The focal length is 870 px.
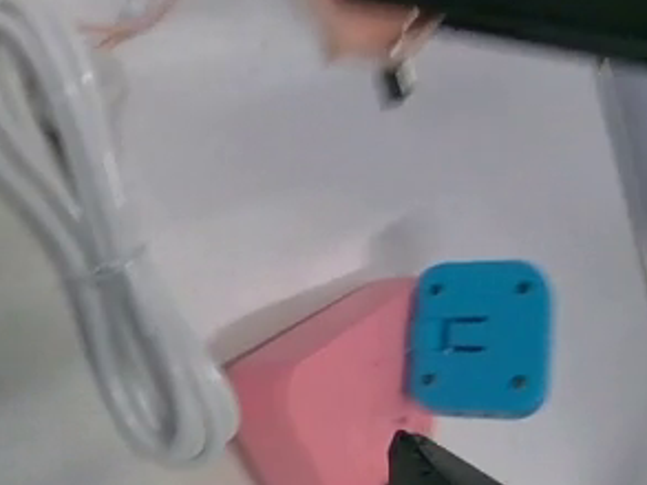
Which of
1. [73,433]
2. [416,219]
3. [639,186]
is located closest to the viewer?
[73,433]

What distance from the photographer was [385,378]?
0.364m

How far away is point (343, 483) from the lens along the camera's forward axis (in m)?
0.333

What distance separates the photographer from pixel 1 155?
0.294 metres

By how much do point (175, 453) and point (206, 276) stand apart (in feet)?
0.266

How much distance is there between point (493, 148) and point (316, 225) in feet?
0.527

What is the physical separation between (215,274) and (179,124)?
63mm

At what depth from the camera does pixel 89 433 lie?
0.301m

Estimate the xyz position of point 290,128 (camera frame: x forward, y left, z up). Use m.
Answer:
(0.403, 0.016, 0.051)

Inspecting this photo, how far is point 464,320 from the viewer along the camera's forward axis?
37.6 centimetres

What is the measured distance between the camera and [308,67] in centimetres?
41.8

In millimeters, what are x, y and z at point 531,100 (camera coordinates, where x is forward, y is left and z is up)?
(562, -123, 84)

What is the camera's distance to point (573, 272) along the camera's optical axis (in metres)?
0.569

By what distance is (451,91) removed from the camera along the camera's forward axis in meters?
0.500

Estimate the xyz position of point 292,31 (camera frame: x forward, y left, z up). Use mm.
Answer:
(414, 16, 96)

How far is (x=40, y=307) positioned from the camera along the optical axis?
0.970ft

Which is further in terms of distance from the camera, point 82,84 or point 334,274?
point 334,274

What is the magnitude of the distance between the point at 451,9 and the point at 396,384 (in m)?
0.212

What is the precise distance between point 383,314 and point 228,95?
11.4cm

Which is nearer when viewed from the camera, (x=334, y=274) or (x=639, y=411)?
(x=334, y=274)

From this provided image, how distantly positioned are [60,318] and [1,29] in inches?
3.92

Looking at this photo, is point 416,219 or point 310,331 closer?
point 310,331

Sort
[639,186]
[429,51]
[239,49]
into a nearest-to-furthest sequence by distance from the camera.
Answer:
[239,49] < [429,51] < [639,186]
